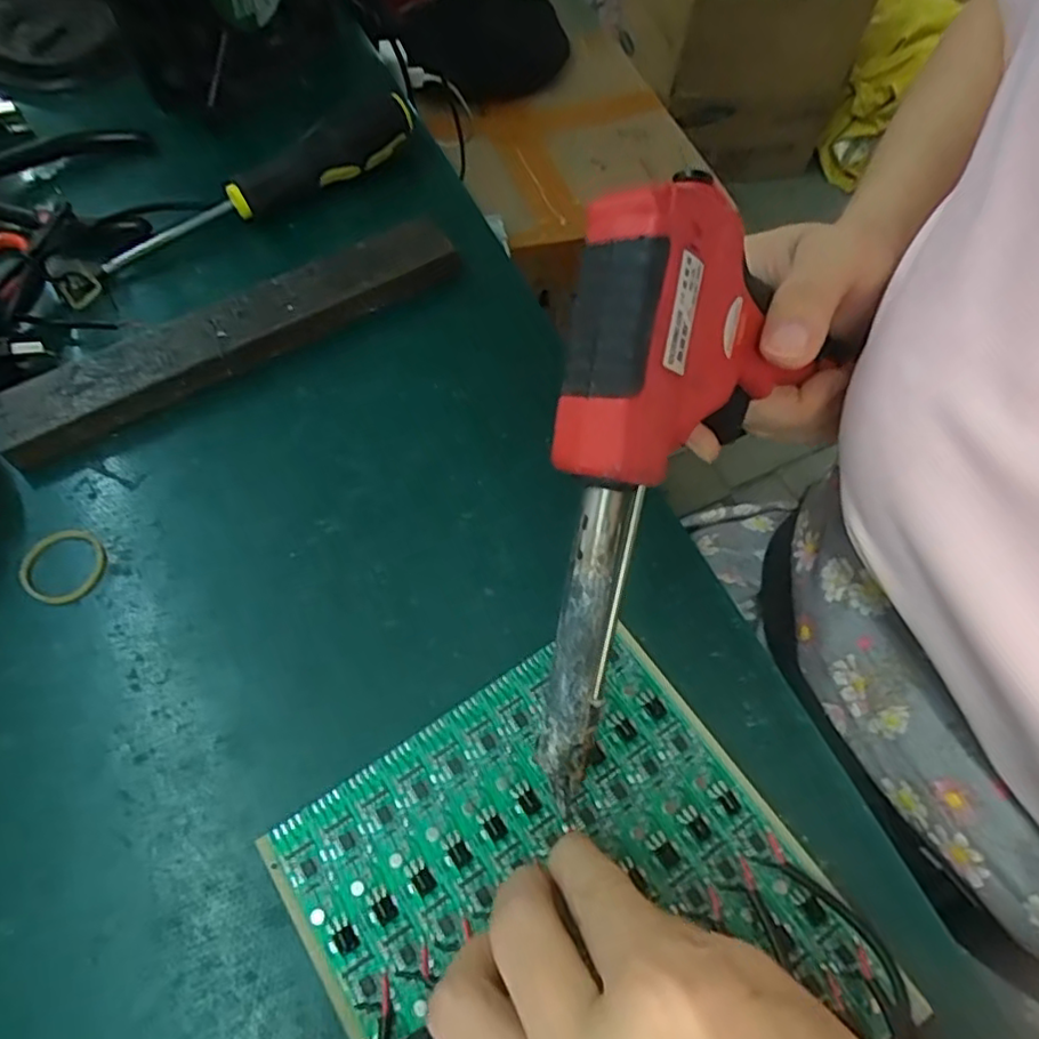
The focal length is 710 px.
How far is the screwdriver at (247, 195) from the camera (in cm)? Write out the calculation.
Edge pixels: (102, 278), (397, 94)
Physical span across the line of sight ≈ 17.3 cm
Span in the image = √((397 - 102)² + (278 - 94)²) = 348 px
Depth = focal length × physical span / span in the image = 710 × 17.3 / 348 = 35.3 cm
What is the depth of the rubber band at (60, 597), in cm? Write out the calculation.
Edge pixels: (19, 567), (107, 567)
Physical span across the line of sight ≈ 3.4 cm
Span in the image = 107 - 19 = 88 px
Depth = focal length × physical span / span in the image = 710 × 3.4 / 88 = 27.4 cm
